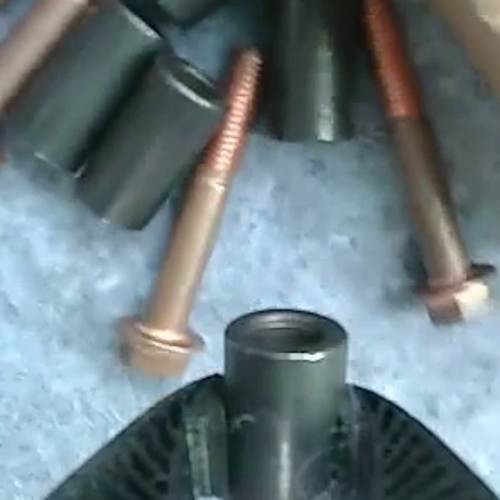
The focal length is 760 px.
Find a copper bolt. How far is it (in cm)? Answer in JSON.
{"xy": [159, 342], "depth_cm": 16.8}
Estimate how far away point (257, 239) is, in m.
0.18
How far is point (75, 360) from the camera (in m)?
0.18
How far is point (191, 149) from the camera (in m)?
0.15
